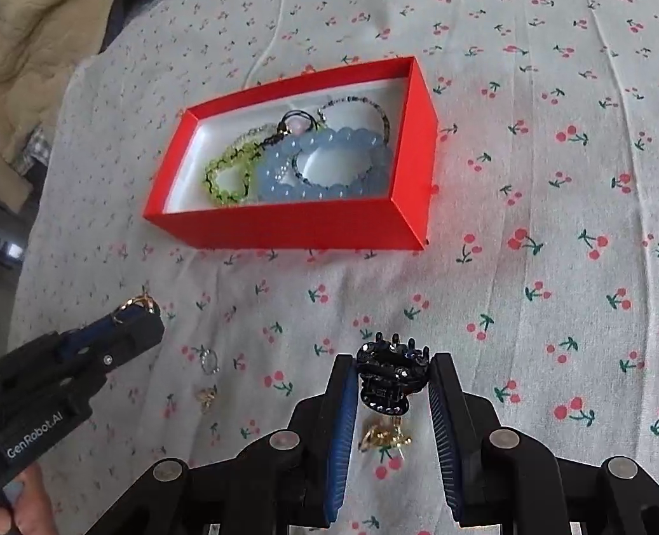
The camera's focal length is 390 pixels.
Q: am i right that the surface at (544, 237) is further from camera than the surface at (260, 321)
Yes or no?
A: no
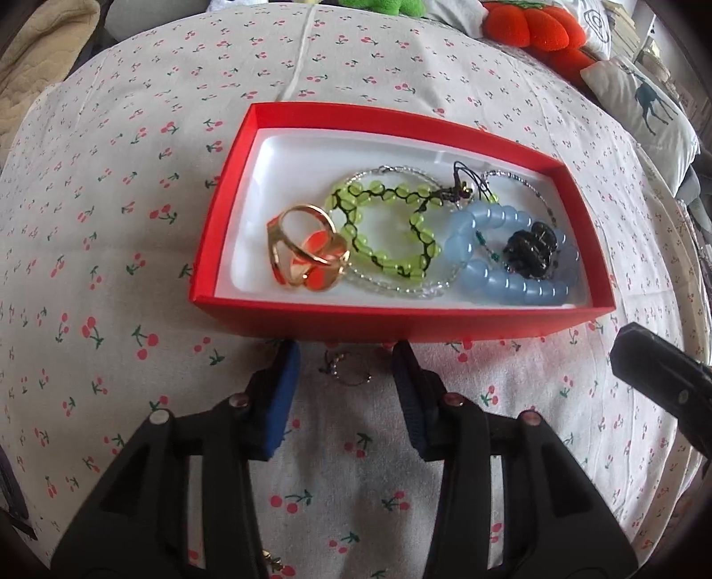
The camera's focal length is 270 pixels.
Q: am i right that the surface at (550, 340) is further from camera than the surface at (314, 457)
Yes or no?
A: yes
